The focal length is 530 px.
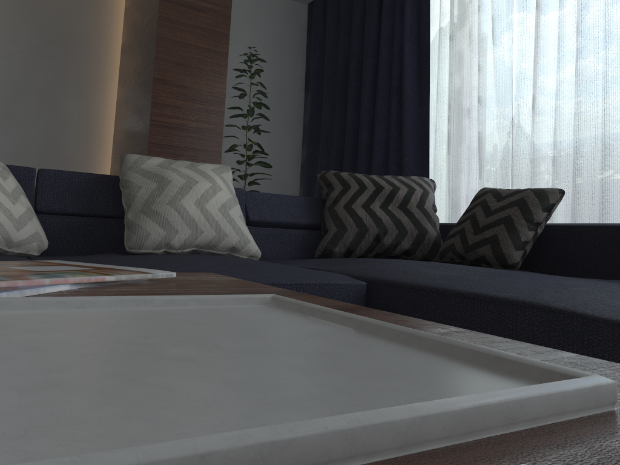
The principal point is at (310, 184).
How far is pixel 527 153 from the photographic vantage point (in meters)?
2.92

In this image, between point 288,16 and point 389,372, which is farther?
point 288,16

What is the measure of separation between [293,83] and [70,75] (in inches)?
72.6

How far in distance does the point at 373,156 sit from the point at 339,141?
534 mm

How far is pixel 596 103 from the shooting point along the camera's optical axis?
2.61m

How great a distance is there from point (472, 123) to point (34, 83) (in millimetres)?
3050

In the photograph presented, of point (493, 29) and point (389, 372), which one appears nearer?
point (389, 372)

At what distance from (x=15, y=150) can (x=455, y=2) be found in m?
3.16

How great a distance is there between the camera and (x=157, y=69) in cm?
314

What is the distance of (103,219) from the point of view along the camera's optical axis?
6.52ft

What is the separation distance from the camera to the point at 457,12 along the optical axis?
341cm

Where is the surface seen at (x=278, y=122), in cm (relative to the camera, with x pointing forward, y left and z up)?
(473, 28, 55)

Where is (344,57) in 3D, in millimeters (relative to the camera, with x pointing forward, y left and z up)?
(4366, -279, 1036)

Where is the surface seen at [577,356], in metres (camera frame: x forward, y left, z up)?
(0.33, -0.16, -0.10)

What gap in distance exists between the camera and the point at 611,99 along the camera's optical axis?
2.52 meters

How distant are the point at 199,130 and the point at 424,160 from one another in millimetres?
1449

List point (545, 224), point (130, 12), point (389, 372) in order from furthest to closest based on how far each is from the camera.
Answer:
point (130, 12) > point (545, 224) > point (389, 372)

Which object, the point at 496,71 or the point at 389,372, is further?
the point at 496,71

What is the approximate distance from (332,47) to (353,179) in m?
2.32

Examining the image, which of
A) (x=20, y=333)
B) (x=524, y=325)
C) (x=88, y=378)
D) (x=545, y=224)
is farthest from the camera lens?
(x=545, y=224)

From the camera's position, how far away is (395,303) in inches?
57.2

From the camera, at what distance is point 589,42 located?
2637 millimetres

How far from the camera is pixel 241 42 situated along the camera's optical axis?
4.58 metres
